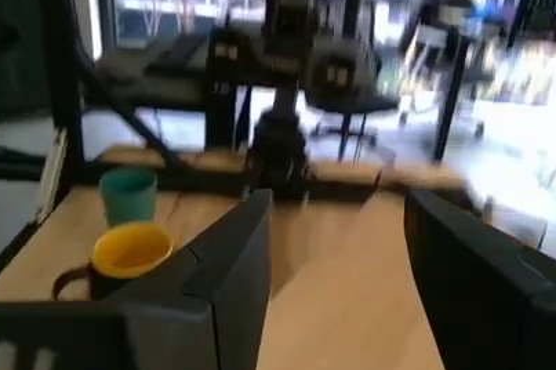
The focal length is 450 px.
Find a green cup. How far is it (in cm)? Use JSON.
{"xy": [126, 185], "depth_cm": 67.7}
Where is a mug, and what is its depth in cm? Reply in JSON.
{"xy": [133, 247], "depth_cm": 53.3}
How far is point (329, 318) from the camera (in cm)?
39.7
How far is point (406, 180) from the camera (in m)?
0.936
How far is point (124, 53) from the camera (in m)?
1.361
